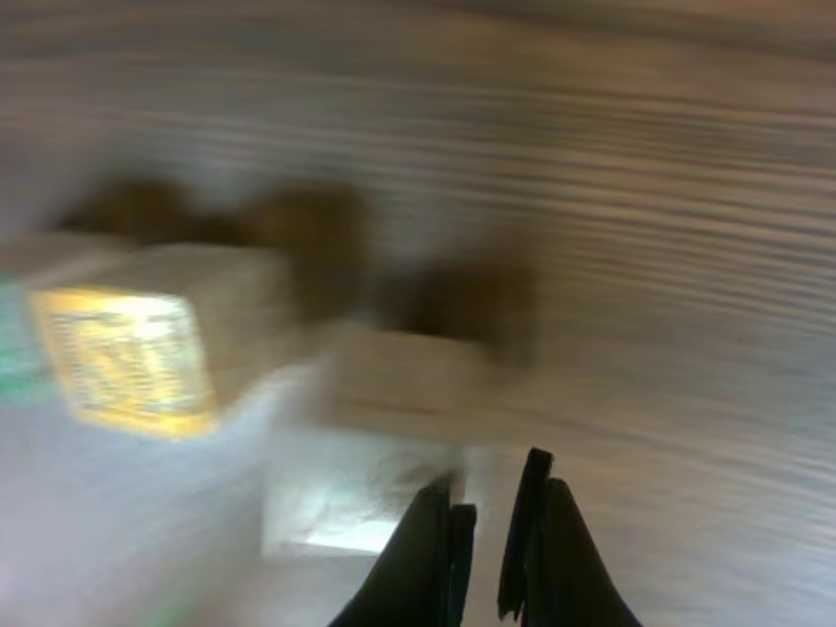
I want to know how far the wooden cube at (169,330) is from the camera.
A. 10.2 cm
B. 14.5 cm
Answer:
A
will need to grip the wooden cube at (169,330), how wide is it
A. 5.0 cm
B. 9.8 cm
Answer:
A
